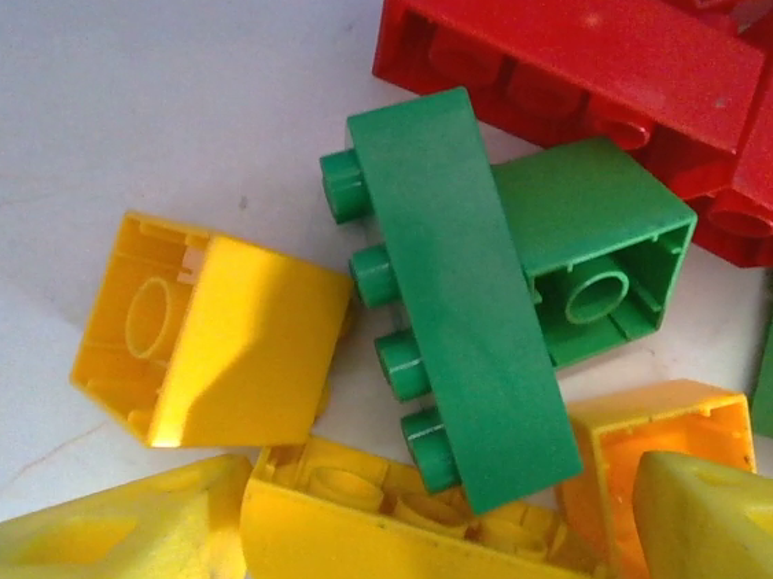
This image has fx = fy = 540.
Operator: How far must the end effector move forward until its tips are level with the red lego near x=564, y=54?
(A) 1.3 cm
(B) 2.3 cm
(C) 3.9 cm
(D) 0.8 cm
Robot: B
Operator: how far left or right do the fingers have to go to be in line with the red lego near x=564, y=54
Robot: 1.9 cm right
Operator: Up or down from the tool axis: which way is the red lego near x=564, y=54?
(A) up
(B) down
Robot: A
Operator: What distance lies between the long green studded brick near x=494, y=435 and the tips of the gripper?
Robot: 1.8 cm
